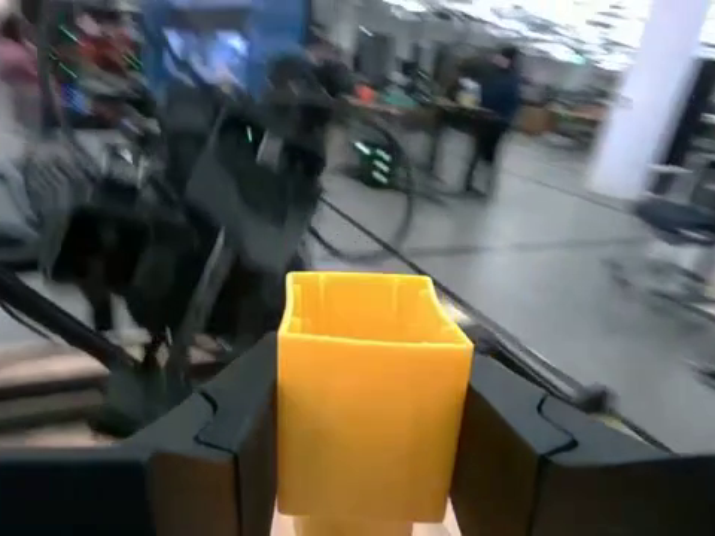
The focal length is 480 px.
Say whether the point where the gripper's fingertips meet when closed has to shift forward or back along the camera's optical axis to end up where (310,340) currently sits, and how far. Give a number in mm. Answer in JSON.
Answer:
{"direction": "back", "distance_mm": 30}

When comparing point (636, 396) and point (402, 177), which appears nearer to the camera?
point (636, 396)

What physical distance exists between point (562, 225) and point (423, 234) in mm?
1609

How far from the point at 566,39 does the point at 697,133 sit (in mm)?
1503

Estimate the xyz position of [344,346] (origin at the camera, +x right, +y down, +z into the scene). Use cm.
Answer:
(-0.2, 1.3, 8.0)

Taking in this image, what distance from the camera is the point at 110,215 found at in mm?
230

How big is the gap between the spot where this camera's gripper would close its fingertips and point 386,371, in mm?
29

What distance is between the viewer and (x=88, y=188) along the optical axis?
0.747 feet

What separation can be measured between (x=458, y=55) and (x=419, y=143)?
38.55 inches

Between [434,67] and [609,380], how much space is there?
3.672m

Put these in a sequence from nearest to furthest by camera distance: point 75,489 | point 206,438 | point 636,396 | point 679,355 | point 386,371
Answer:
point 75,489, point 206,438, point 386,371, point 636,396, point 679,355

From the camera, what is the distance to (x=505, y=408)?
0.240ft

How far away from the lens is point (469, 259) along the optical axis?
3.810m

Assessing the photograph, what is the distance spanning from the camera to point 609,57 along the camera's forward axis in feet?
16.155

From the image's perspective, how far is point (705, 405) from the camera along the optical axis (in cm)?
245.1

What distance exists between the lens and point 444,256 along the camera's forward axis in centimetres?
380.7

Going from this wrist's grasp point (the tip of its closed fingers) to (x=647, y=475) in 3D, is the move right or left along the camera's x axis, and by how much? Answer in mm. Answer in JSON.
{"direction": "right", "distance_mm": 26}

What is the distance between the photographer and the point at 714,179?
10.696 ft

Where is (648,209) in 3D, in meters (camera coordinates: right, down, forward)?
(1.989, -0.403, 3.517)

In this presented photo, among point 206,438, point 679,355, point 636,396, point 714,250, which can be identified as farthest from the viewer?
point 714,250

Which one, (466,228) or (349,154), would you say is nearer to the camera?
(466,228)

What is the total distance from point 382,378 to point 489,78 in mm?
5017

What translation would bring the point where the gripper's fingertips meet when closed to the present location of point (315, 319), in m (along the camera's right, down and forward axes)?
(-0.010, -0.007, 0.003)

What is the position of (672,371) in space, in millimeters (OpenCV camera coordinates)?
(1649, 546, 2700)

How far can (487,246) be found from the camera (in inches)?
160.72

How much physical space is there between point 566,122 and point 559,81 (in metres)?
0.531

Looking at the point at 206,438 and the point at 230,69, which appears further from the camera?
the point at 230,69
